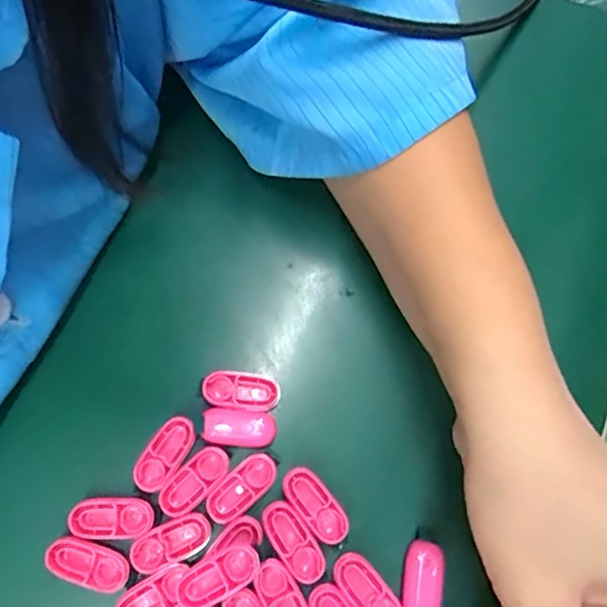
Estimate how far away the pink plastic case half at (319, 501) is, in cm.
23.4
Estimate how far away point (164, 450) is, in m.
0.24
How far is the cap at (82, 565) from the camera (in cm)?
22.8
